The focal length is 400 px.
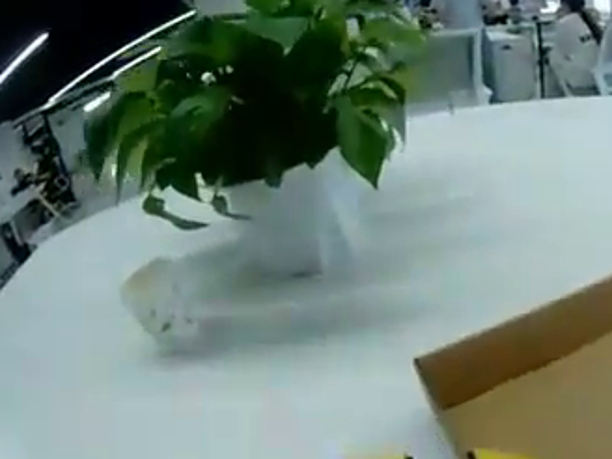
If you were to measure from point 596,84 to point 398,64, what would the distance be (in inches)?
100.41

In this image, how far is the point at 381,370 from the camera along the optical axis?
0.952 ft

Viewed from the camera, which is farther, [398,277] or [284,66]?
[398,277]

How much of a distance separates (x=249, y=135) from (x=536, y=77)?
10.134 feet

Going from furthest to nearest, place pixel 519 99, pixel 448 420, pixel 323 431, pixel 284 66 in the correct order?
pixel 519 99
pixel 284 66
pixel 323 431
pixel 448 420

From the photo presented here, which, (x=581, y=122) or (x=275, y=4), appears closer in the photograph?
(x=275, y=4)

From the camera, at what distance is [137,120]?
30.2cm

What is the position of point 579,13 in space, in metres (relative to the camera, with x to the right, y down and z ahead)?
(1.723, -1.628, 1.996)

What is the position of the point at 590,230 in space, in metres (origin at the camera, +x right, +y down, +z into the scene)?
(0.295, -0.007, 0.340)

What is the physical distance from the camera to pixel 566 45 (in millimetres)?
2136

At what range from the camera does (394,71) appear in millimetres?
398

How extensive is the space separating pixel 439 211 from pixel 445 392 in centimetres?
29.0

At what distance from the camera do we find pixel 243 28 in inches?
9.73

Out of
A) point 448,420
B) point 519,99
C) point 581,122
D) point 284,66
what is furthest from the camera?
point 519,99

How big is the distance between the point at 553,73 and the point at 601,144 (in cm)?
249.9

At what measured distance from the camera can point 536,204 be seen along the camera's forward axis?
0.417 m

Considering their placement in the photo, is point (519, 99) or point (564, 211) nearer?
point (564, 211)

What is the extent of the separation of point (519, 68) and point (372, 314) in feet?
9.845

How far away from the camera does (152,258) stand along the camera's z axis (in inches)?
25.98

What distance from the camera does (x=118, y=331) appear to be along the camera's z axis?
494 millimetres

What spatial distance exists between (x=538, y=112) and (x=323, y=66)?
61.1cm

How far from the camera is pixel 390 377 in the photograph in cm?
28.1

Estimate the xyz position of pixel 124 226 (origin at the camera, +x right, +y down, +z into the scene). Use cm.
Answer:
(-46.0, -2.1, 91.6)
